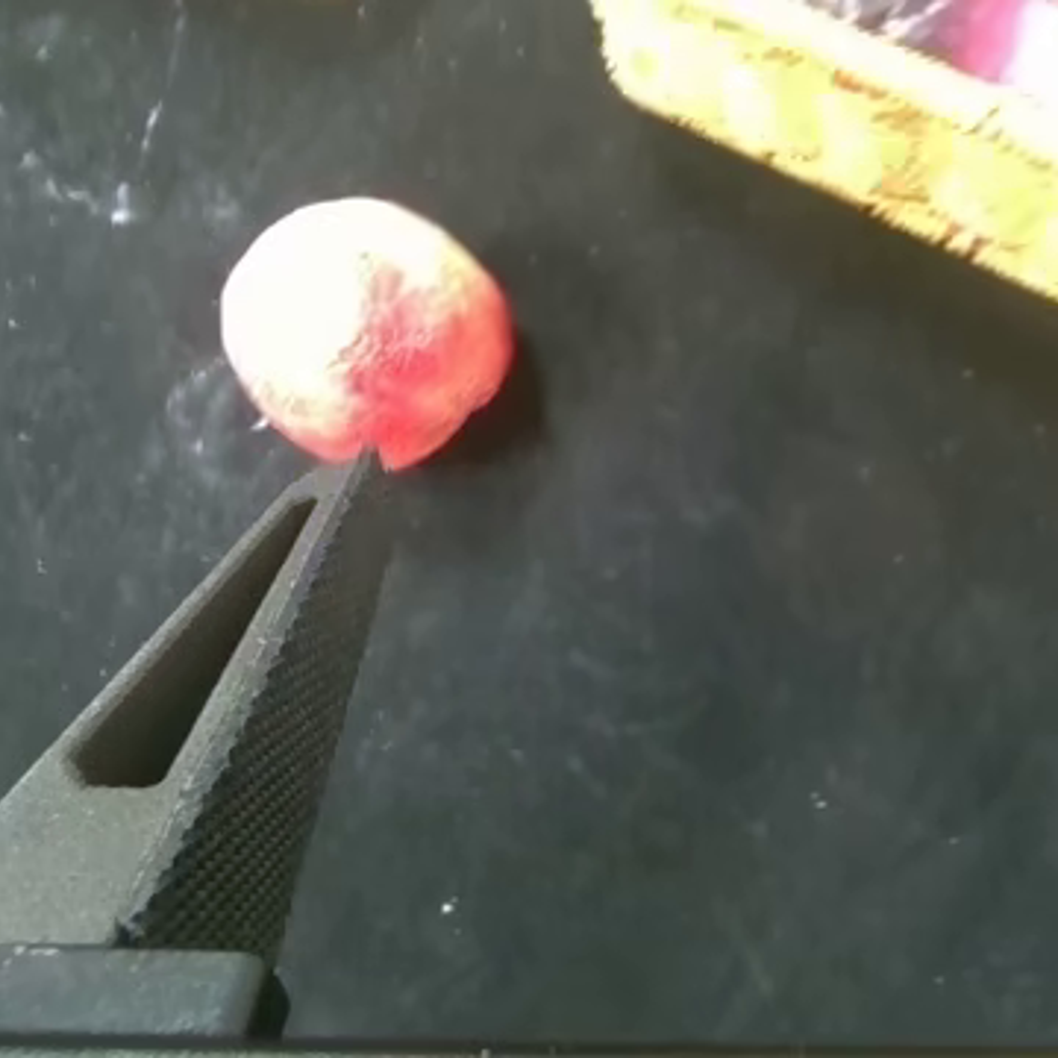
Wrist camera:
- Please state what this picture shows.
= The picture shows a dark gripper finger beside a round, red and pale fruit-like object on a dark surface, with part of a yellow object in the upper corner.
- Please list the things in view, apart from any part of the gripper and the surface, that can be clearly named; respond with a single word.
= Peach
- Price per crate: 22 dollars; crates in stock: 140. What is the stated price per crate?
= 22 dollars
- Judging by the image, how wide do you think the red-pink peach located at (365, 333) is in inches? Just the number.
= 2.7
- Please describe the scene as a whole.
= A dark, scuffed surface fills most of the view, and a round object with red and very pale areas rests on it. A dark gripper finger with a textured side extends from the lower left towards the object. The edge of a bright yellow object is visible at the upper right.
